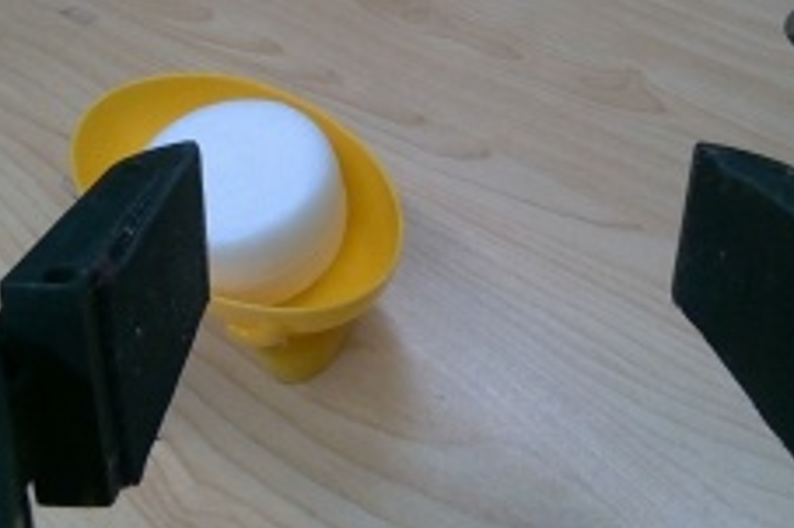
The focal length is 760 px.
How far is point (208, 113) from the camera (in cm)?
24.5
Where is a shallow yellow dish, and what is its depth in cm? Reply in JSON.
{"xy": [295, 333], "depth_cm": 21.7}
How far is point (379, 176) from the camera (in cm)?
23.4
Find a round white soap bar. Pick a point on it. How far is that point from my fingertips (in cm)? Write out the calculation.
Where the fingertips would meet: pixel (439, 226), depth ≈ 11.2 cm
Round white soap bar: pixel (271, 169), depth ≈ 22.6 cm
Forward = object depth - fingertip depth = 22.6 - 11.2 = 11.4 cm
Right of the fingertips ≈ -4.1 cm
Down from the fingertips ≈ -0.8 cm
Distance = √(forward² + right² + down²) = √(11.4² + (-4.1)² + (-0.8)²) = 12.1 cm
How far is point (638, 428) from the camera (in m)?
0.229
